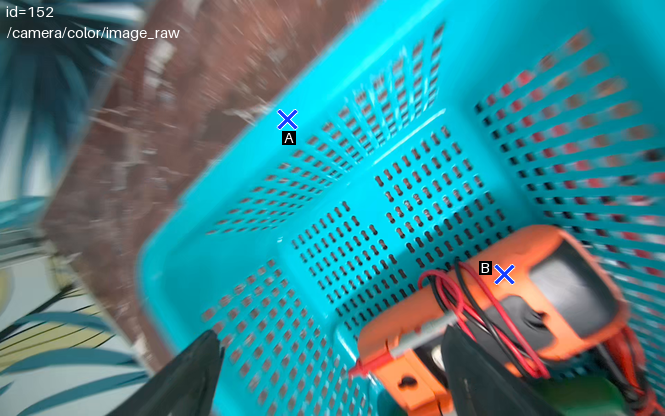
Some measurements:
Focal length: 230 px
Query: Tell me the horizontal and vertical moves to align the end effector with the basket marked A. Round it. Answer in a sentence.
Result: The lateral and vertical move bringing the gripper in line with the basket marked A is 0.02 metres to the left and 0.07 metres up.
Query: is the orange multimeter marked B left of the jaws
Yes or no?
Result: No
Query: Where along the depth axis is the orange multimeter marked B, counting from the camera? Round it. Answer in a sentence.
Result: In this image, the depth of the orange multimeter marked B is roughly 0.15 metres.
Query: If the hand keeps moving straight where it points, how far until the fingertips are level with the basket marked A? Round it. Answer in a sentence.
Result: In the gripper's forward direction, the gap from the tips to the basket marked A measures 0.05 metres.
